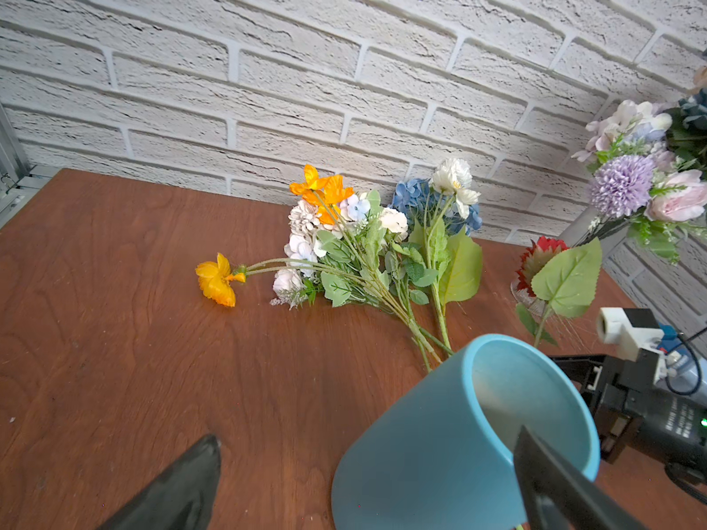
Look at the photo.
Query: What's the depth of the spot at pixel (45, 509) in this frame (centimetres)? Leave out the unit.
Result: 22.8
Query: Could you work out the distance between the spot at pixel (45, 509) and the spot at pixel (685, 440) (centimetres)? Leave out the unit.
Result: 50.2
Query: From where this photo was taken, how far away is the spot at pixel (403, 248) (centimetres)? Leave out the unit.
Result: 46.9
Query: Distance of the spot at pixel (188, 63) from the lens (centimetres)? Leave out the unit.
Result: 42.4
Query: Distance of the spot at pixel (414, 183) from the lens (centimetres)? Leave out the unit.
Result: 52.0
Query: Now find how far the spot at pixel (414, 183) is from the spot at pixel (67, 332). I need it in centimetres. Leave out the unit.
Result: 48.8
Query: depth from camera for the spot at pixel (685, 440)
I need it in centimetres. Leave out the unit.
Result: 22.5
Query: What's the camera depth reading for the spot at pixel (67, 332) (centimetres)? Leave out the unit.
Result: 31.6
